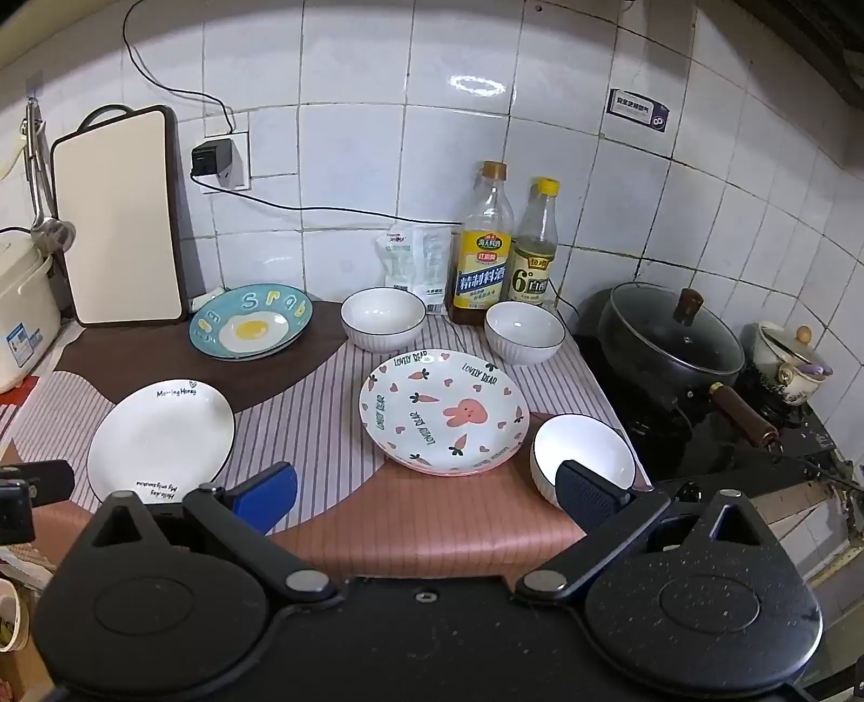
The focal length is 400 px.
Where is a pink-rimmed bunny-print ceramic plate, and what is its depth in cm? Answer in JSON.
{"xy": [445, 413], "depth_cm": 50.1}
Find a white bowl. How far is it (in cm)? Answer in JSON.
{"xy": [382, 320], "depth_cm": 61.0}
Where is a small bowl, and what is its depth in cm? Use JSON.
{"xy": [523, 328], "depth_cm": 62.4}
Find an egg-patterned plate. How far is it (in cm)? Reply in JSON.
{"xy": [247, 323], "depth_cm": 60.6}
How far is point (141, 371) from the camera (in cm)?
50.5
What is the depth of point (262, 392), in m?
0.502
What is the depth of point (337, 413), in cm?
49.1
